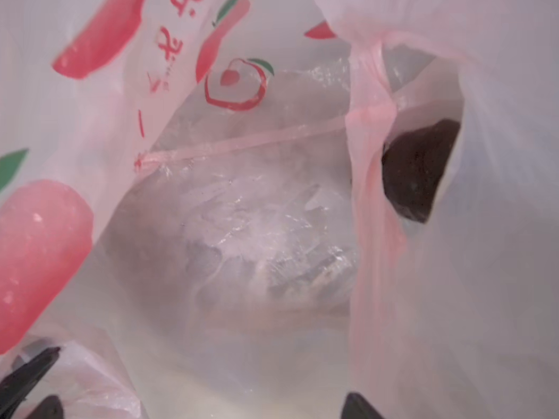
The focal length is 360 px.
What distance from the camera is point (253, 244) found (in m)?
0.292

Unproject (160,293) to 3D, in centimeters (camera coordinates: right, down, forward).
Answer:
(-10.6, 7.0, 30.2)

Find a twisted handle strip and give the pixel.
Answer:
[372, 115]

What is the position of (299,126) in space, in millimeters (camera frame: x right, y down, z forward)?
(13, -62, 294)

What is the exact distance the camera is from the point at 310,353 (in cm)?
27.7

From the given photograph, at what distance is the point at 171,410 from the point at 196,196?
0.561 feet

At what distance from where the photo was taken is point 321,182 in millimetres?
288

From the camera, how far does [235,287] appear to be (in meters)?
0.291

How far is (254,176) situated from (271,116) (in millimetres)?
48

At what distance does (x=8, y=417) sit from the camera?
149 mm

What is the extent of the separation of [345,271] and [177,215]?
14.3 centimetres

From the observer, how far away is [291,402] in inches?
10.86

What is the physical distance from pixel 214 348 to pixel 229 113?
18.5cm

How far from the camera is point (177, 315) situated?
0.297 metres

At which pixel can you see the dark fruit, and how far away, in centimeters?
(418,171), 23.0 centimeters

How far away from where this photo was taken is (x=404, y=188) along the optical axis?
0.794 feet
